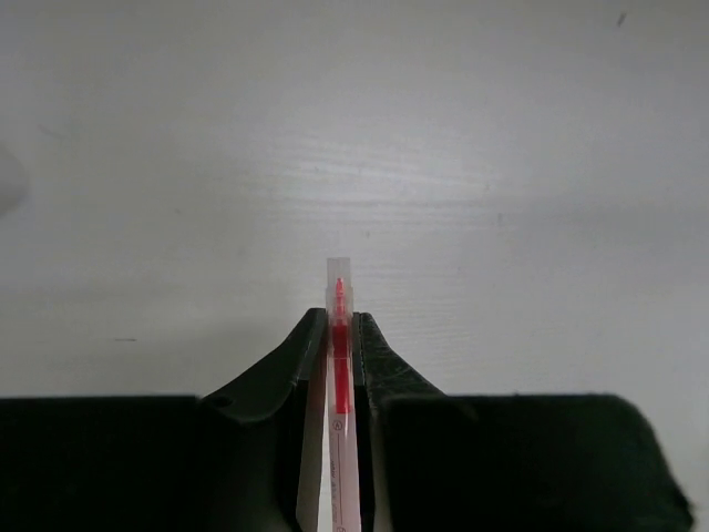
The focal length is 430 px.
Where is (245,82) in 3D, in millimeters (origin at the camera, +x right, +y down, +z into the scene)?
(-54, -92, 209)

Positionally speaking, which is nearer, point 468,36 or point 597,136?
point 468,36

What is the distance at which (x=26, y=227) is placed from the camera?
190 mm

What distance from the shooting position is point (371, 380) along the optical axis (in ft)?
0.280

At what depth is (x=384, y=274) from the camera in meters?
0.231

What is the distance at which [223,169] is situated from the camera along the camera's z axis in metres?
0.208

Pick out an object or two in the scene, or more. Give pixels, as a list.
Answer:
- red pen (341, 377)

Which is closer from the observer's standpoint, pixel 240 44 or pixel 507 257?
pixel 240 44

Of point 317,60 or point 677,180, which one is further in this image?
point 677,180

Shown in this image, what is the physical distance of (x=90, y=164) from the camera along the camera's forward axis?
19.5 cm

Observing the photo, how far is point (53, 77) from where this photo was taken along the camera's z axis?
0.189 m

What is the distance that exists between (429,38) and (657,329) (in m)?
0.230

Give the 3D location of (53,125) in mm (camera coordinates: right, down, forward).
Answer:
(-135, -65, 190)

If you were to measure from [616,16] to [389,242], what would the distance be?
19.6 cm

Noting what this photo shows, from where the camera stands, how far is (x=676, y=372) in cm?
28.3

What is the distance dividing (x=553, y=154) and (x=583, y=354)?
122 millimetres

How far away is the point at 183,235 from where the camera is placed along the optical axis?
20.6 centimetres

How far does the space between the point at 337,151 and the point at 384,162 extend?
0.085ft
